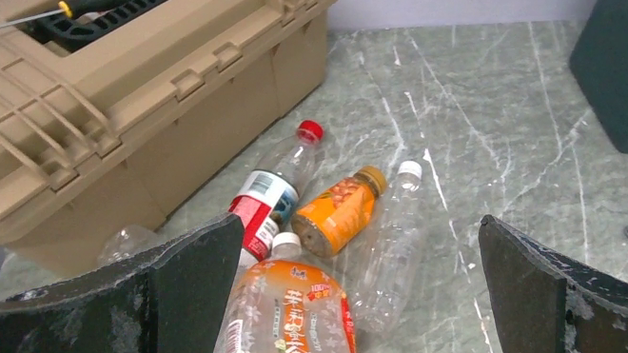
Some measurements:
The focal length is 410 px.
Prompt: Trimming a strip off just one side edge, which side, left or right, would you crop to cut out the white cap at (409, 166) but keep the red-labelled bottle at (264, 204)?
a. right
b. left
Response: a.

Prompt: Should a rope on the white cap at (409, 166) be pulled rightwards to centre it in the frame?
a. yes
b. no
Response: b.

Prompt: If the gripper needs to retreat from the red-labelled bottle at (264, 204), does it go right or left from the camera's viewpoint?
a. right
b. left
Response: a.

